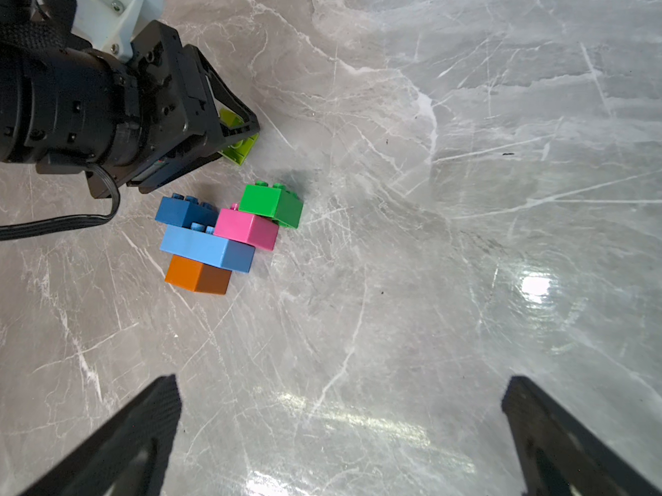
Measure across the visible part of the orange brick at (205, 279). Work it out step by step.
True size ≈ 4.3 cm
Endpoints: (168, 269), (227, 286)
Size in the image = √((227 - 168)² + (286 - 269)²) = 61 px
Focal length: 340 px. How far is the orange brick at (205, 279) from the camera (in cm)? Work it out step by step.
Depth = focal length · true size / size in the image = 340 · 4.3 / 61 = 24.0 cm
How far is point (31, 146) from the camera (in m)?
0.153
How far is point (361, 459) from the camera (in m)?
0.193
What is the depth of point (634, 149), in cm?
18.5
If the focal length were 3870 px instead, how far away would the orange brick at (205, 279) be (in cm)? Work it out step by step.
Depth = focal length · true size / size in the image = 3870 · 4.3 / 61 = 272.8 cm
